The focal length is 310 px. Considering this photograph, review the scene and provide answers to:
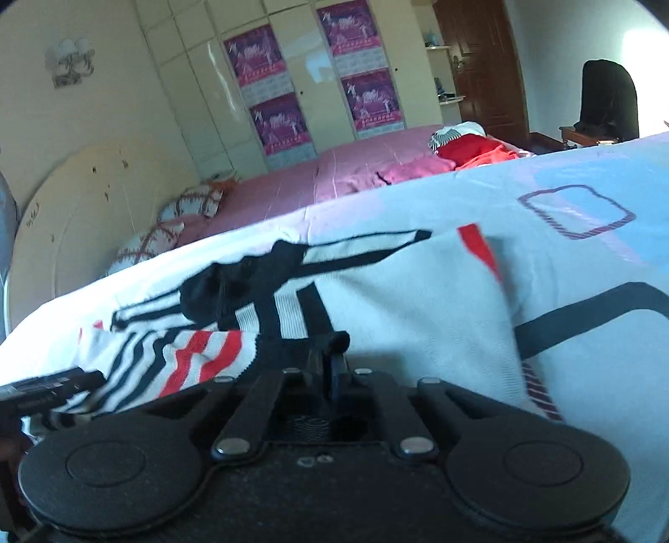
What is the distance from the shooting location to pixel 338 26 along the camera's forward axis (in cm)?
177.3

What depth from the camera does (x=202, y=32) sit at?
170.8 cm

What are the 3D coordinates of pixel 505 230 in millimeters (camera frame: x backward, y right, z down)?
(-258, 170, -54)

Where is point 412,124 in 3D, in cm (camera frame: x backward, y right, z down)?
(-228.6, 72.4, -135.7)

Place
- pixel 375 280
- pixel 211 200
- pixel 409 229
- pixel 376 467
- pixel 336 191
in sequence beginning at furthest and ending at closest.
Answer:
pixel 211 200
pixel 336 191
pixel 409 229
pixel 375 280
pixel 376 467

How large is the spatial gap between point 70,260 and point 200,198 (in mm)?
840

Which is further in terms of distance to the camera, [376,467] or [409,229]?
[409,229]

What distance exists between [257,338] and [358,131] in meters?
2.487

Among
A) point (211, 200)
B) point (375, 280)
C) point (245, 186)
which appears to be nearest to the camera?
point (375, 280)

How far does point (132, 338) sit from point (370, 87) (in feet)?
8.223

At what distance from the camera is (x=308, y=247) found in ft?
1.072

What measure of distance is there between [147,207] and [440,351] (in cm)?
194.2

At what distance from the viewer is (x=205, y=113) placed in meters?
2.147

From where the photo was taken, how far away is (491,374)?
0.149 metres

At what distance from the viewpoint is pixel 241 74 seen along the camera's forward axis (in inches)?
77.97

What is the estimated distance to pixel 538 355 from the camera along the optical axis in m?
0.155

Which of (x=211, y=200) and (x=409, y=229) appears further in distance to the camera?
(x=211, y=200)

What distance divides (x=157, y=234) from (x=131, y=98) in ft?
4.310

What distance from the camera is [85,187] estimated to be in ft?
3.753

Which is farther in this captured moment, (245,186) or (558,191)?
(245,186)

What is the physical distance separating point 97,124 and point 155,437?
2.020m

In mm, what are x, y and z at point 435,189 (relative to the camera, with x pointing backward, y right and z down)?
(-365, 139, -123)

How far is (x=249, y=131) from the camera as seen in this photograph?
2281 millimetres
